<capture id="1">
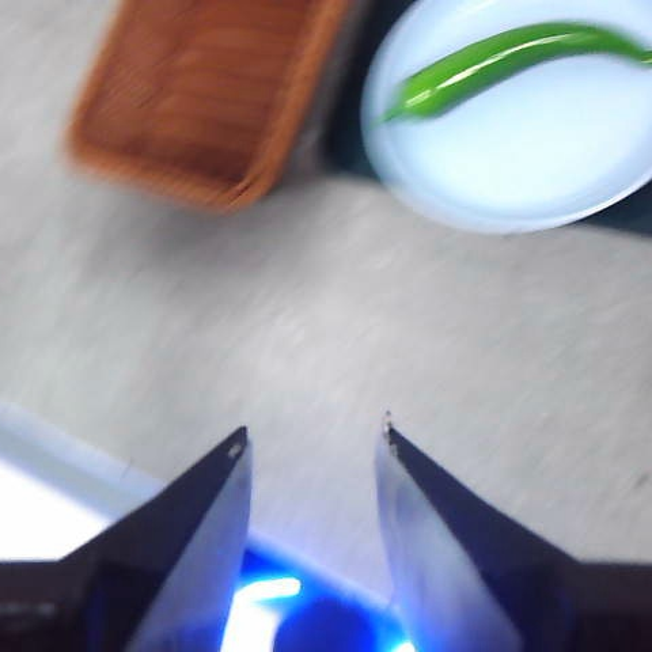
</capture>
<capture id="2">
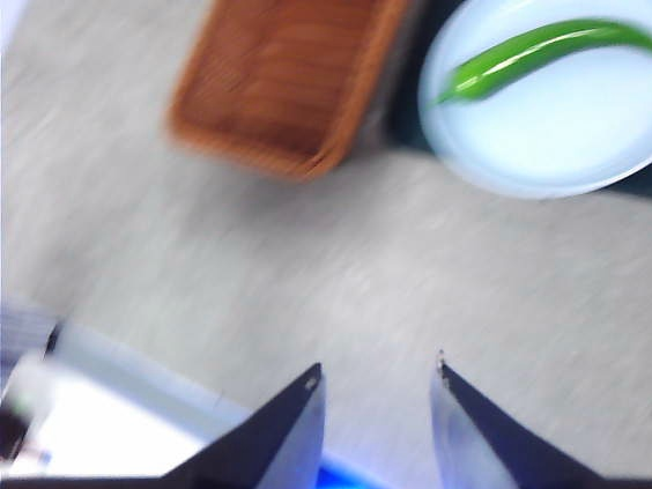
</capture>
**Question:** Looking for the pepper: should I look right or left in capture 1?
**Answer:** right

